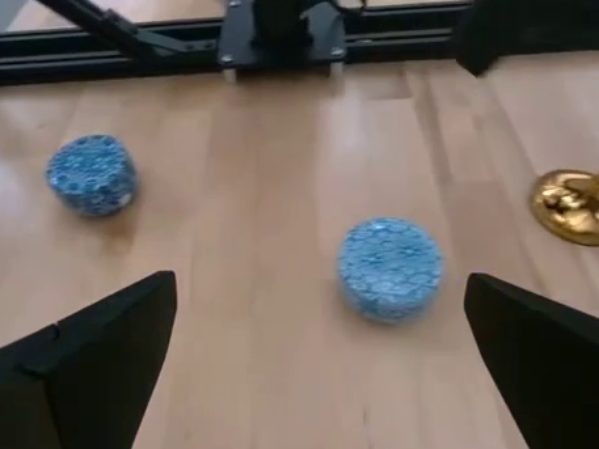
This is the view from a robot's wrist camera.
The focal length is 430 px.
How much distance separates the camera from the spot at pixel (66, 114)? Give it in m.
About 0.411 metres.
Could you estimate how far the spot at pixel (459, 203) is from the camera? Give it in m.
About 0.327 metres.
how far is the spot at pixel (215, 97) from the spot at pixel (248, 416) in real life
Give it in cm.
About 29.6 centimetres.
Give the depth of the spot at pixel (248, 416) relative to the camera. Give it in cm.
About 24.5 centimetres.
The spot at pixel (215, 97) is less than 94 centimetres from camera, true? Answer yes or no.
Yes.
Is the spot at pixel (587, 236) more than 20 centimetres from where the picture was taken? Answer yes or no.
Yes.
